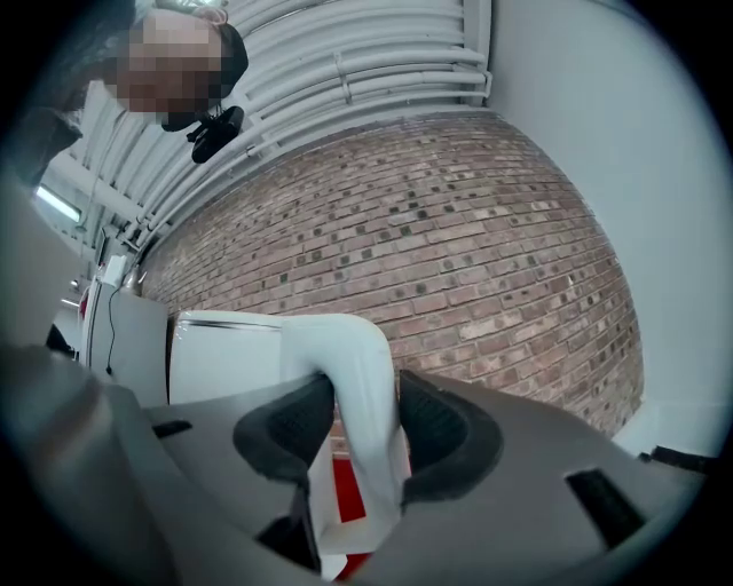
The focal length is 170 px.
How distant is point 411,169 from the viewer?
729mm

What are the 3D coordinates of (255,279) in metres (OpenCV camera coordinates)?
(-0.513, -0.047, 0.723)

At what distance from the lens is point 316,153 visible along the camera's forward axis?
36.96 inches

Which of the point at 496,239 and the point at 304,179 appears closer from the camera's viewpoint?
the point at 496,239

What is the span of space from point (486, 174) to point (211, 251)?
163.2 cm

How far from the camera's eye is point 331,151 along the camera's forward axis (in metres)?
0.91

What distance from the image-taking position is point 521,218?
55.3 cm

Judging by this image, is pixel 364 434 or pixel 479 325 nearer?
pixel 364 434

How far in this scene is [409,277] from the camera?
1.915 ft

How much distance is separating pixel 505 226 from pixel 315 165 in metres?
1.06

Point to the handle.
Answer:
(360, 389)

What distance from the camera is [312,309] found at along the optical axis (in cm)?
62.3

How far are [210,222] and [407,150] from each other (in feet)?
4.78

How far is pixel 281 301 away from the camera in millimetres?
661

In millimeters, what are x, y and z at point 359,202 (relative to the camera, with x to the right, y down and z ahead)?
(-33, -396, 727)

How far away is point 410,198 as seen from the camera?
0.68 meters

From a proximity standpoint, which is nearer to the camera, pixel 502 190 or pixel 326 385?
pixel 326 385

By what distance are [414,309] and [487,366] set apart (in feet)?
0.99
